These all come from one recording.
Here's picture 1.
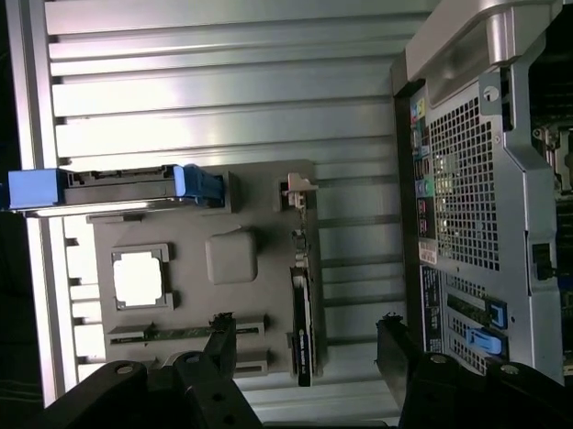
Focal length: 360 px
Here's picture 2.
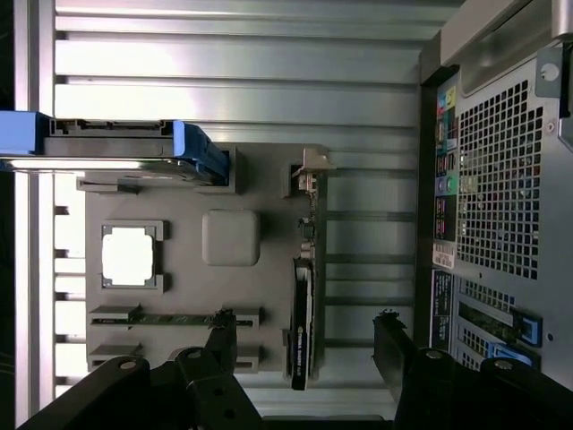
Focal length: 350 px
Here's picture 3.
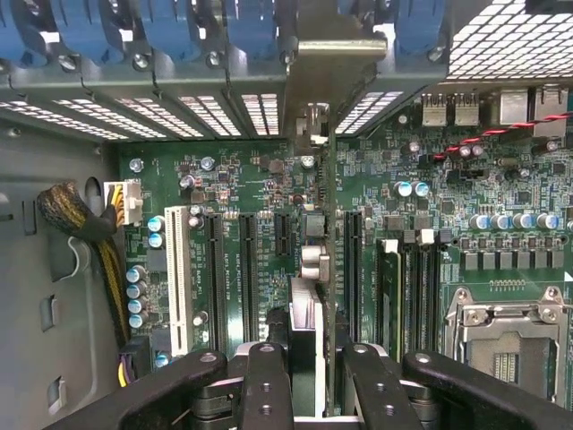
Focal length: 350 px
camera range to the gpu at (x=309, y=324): 12.2 centimeters
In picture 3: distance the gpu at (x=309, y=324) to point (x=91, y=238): 9.9 centimeters
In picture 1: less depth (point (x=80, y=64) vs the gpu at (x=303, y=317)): the gpu at (x=303, y=317)
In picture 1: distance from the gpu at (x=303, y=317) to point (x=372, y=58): 25.4 centimeters
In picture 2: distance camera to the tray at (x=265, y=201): 31.8 centimeters
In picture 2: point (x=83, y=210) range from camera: 32.3 centimeters
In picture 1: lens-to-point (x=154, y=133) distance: 35.5 centimeters
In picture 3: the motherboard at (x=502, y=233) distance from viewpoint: 20.9 centimeters
